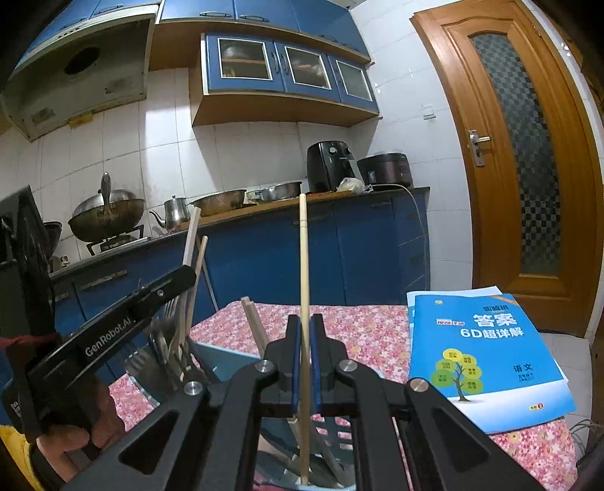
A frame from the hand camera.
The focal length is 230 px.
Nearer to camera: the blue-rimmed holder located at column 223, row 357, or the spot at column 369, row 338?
the blue-rimmed holder located at column 223, row 357
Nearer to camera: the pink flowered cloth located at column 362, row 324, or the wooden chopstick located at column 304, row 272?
the wooden chopstick
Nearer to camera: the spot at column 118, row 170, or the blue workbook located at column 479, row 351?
the blue workbook located at column 479, row 351
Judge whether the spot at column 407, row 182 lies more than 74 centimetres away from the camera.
yes
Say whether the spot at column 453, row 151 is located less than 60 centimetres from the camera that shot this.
no
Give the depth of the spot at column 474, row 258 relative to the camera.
1035 millimetres
